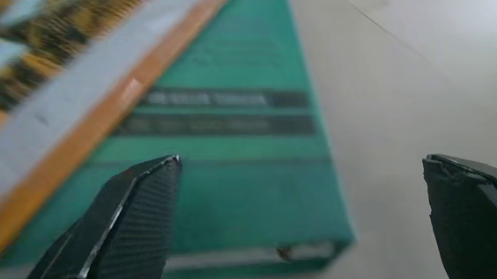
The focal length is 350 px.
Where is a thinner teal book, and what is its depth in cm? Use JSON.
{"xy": [261, 210], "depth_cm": 10.1}
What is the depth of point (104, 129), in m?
0.11
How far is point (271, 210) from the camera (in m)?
0.10
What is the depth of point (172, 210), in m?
0.09
